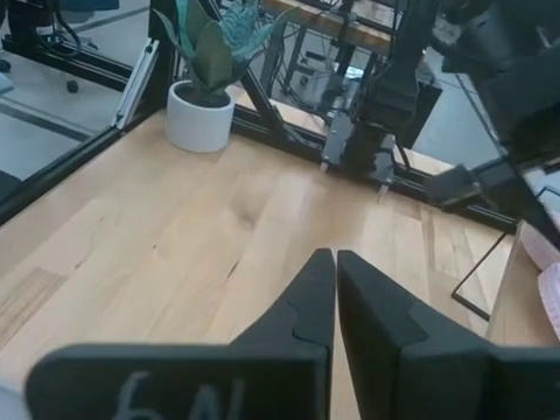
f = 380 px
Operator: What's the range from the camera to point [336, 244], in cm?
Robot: 50.0 centimetres, roughly.
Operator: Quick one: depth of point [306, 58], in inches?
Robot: That's 132.9 inches.
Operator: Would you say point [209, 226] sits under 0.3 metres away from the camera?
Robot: No.
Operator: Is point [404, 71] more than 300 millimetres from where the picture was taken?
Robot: Yes.
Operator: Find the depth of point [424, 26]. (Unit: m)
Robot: Roughly 0.515 metres.
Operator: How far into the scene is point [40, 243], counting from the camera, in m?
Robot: That's 0.380 metres.
